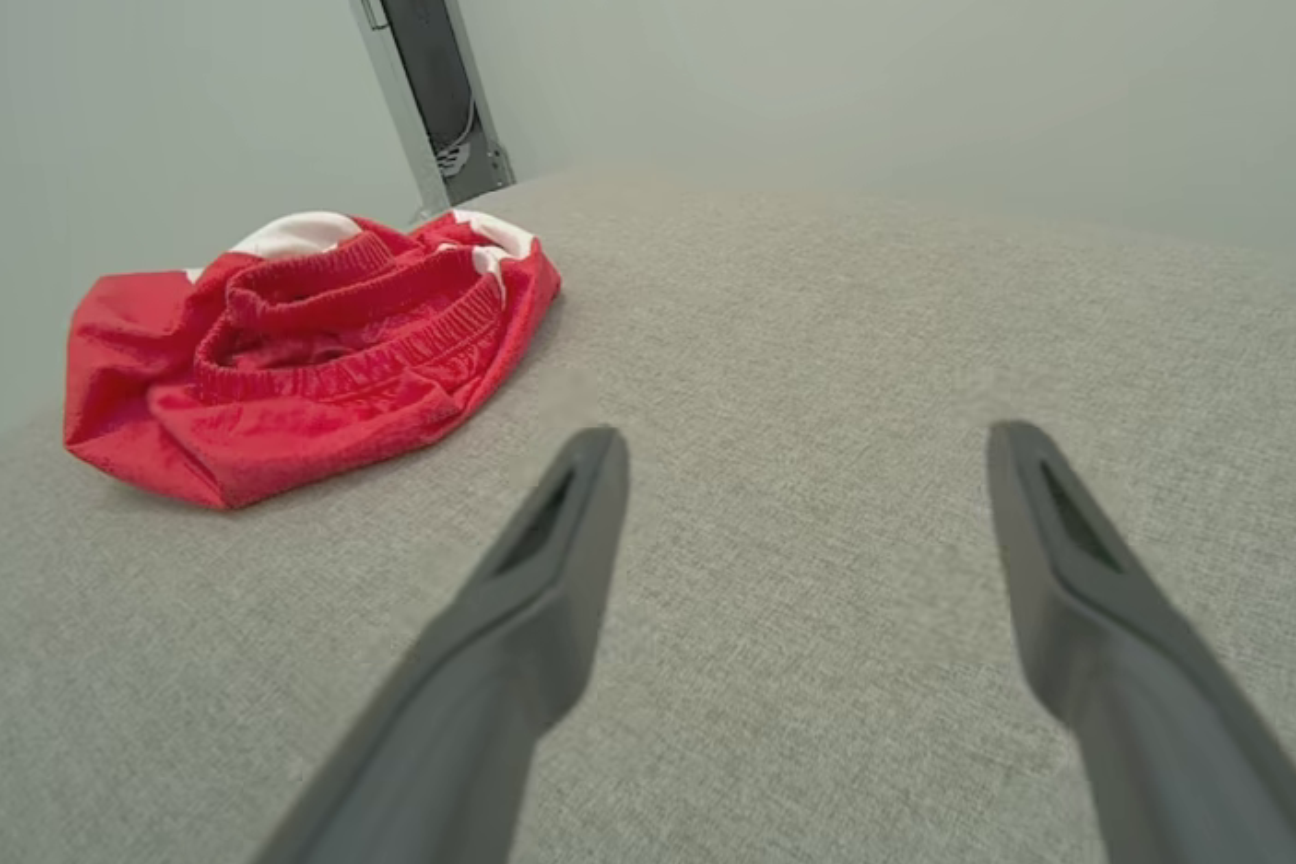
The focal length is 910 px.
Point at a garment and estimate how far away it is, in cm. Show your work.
Position in the image: (305, 354)
Edge pixels: (63, 429), (553, 267)
Apparent size = sqrt((553 - 63)^2 + (429 - 267)^2) = 516 px
Real size: about 19.9 cm
Distance = focal length * real size / apparent size = 910 * 19.9 / 516 = 35.1 cm
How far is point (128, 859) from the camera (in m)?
0.234
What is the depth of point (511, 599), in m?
0.081
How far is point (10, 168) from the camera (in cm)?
70.9
